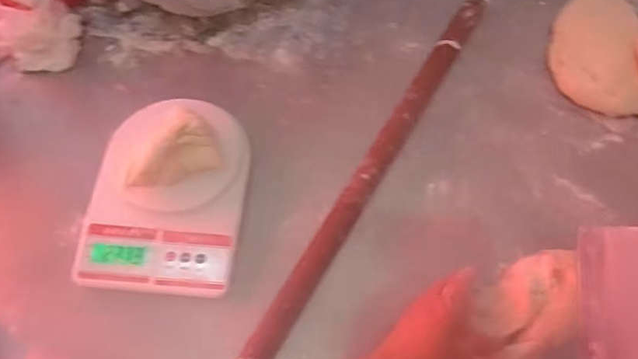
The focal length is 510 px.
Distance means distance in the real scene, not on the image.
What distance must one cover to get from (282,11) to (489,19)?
0.912ft

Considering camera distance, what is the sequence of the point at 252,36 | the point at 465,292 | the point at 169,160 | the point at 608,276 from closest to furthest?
the point at 608,276
the point at 465,292
the point at 169,160
the point at 252,36

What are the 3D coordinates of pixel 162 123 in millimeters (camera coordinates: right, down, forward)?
(-157, -56, 536)

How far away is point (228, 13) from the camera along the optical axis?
26.68 inches

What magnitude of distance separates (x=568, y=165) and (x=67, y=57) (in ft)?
2.017

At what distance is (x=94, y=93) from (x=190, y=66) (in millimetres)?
117

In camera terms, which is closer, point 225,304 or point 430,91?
point 225,304

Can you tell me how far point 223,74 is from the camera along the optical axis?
648 millimetres

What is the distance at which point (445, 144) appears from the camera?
0.618 m

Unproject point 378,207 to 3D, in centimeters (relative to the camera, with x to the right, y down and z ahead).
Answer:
(6.8, 3.1, 57.5)

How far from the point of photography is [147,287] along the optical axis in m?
0.522

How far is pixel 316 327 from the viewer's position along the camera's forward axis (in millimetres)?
522

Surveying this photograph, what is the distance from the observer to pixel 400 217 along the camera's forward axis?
22.34 inches

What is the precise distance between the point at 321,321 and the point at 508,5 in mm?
487

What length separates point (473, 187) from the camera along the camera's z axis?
0.587m

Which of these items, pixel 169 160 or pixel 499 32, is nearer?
pixel 169 160

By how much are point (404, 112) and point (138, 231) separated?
12.37 inches

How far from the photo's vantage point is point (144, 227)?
20.93 inches

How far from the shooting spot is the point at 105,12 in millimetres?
680

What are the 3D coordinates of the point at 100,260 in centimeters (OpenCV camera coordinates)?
(-21.6, 8.1, 52.6)

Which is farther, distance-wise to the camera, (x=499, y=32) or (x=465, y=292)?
(x=499, y=32)

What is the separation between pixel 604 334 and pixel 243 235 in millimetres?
355

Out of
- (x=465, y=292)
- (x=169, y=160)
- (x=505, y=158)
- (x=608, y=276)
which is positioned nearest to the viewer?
(x=608, y=276)
